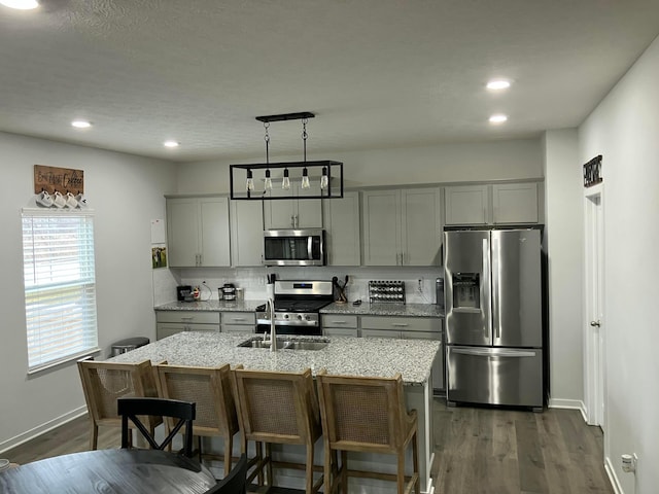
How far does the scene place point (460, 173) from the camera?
575 centimetres

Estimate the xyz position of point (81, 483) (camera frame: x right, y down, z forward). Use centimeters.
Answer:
(-103, 99, 223)

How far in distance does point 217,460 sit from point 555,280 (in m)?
3.33

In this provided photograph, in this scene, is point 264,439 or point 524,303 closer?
point 264,439

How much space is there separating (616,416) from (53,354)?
4532mm

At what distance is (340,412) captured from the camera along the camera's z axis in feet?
9.69

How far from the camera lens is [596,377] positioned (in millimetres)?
4496

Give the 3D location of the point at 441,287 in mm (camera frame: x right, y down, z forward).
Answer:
(1197, 436, 5734)

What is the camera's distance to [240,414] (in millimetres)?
3100

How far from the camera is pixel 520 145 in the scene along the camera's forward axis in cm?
557

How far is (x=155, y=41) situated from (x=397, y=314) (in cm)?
372

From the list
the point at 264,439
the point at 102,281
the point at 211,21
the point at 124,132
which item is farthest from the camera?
the point at 102,281

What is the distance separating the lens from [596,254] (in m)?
4.40

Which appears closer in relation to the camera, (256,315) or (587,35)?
(587,35)

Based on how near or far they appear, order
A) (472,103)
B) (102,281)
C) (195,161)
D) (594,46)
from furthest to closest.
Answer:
(195,161) > (102,281) > (472,103) > (594,46)

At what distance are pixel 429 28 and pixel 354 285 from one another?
13.6 feet

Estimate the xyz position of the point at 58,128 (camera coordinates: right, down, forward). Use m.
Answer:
(-2.17, -0.95, 4.28)

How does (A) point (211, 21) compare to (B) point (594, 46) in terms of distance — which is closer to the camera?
(A) point (211, 21)

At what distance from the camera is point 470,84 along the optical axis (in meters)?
3.26

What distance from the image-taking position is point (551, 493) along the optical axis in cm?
343

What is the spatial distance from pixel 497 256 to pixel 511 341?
801mm

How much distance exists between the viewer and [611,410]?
3512mm

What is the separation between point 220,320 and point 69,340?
1607 mm
